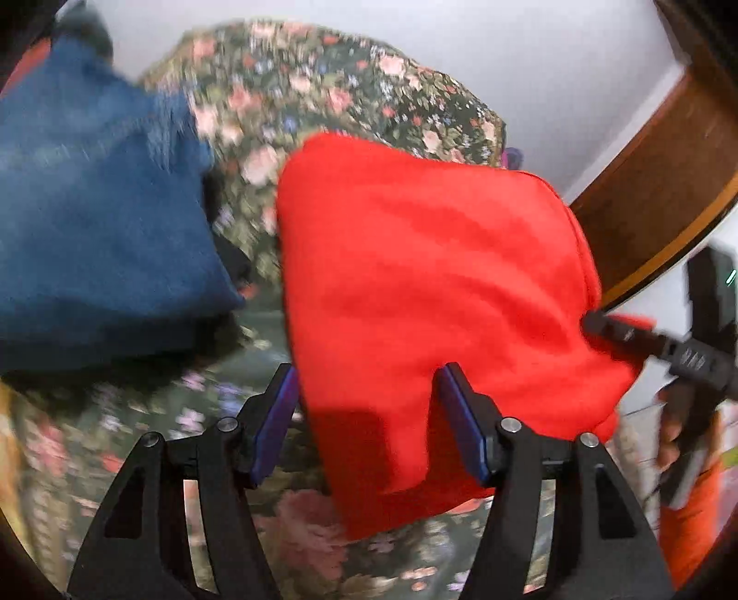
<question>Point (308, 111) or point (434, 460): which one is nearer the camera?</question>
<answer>Point (434, 460).</answer>
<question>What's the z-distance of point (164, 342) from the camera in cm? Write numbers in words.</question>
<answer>Eleven centimetres.</answer>
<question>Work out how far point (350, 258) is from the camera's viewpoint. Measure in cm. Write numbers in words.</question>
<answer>Fourteen centimetres.</answer>
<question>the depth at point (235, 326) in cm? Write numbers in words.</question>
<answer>Sixteen centimetres.</answer>
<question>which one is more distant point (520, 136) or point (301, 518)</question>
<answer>Point (520, 136).</answer>
